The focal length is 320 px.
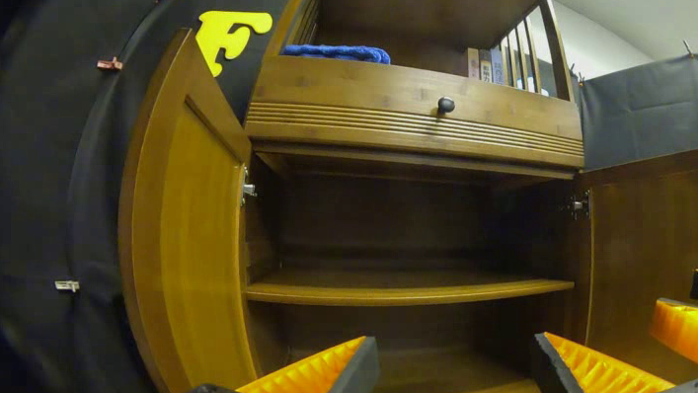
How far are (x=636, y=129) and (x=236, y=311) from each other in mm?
1468

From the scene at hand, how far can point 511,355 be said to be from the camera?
0.625 metres

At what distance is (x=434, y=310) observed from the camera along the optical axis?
0.787m

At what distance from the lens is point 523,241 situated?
0.612 metres

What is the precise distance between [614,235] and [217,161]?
21.59 inches

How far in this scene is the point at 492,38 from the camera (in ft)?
2.607

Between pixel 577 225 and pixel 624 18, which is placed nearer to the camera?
pixel 577 225

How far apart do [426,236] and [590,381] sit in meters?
0.711

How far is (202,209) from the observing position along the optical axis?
0.855 feet

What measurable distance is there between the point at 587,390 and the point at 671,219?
392 mm

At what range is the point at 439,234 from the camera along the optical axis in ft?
2.520

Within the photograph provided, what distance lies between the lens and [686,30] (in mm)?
998

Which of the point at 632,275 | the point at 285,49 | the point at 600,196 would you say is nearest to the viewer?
the point at 632,275

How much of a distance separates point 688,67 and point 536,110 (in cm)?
106.9

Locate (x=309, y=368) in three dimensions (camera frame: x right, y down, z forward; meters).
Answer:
(-0.023, 0.080, 0.115)

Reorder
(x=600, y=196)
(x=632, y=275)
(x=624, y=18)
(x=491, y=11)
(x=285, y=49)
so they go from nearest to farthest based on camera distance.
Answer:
(x=632, y=275) → (x=600, y=196) → (x=285, y=49) → (x=491, y=11) → (x=624, y=18)

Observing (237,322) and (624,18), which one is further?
(624,18)

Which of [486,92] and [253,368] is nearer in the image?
[253,368]

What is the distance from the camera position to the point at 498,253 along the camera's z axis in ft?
2.381

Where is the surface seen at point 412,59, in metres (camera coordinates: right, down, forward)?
(0.163, -0.462, 0.848)

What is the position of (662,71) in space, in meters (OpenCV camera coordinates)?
(1.243, -0.625, 0.720)

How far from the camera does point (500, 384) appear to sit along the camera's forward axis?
533 mm

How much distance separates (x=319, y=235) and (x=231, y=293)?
0.438m
